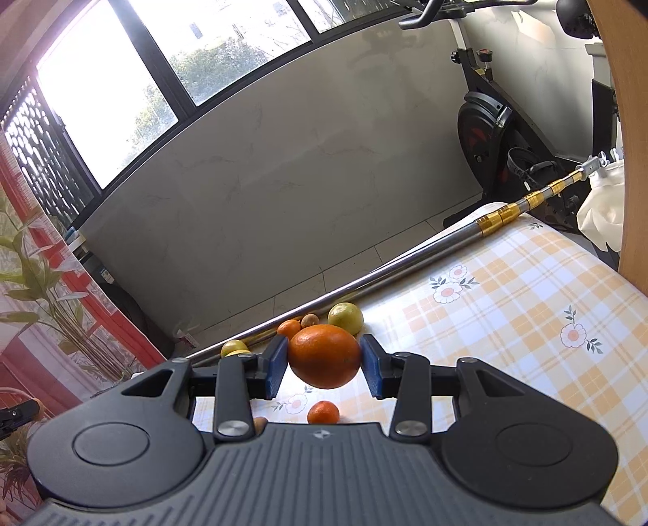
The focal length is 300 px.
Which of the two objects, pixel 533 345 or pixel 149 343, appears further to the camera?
pixel 149 343

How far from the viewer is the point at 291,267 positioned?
1574 millimetres

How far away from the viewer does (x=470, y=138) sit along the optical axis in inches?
42.06

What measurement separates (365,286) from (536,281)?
0.811ft

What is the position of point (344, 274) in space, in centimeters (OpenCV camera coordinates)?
(10.9, 3.3, 148.3)

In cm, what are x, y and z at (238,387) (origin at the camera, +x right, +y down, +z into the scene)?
(-2.3, 3.3, 7.6)

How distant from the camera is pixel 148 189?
4.317ft

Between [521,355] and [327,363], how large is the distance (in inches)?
9.22

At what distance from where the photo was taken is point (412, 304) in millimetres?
391

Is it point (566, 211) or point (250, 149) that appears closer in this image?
point (566, 211)

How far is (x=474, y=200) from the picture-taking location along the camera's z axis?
1.380 m

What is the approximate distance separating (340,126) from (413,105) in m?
0.355

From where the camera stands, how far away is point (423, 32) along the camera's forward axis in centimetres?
101.0

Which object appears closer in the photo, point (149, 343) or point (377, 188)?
point (149, 343)

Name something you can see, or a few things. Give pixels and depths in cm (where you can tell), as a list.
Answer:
- small orange (323, 412): 28.9 cm
- metal pole (405, 271): 43.7 cm
- wooden panel (637, 145)

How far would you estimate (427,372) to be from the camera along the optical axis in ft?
0.271

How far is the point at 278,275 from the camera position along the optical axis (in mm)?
1597

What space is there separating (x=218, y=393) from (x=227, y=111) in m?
1.372
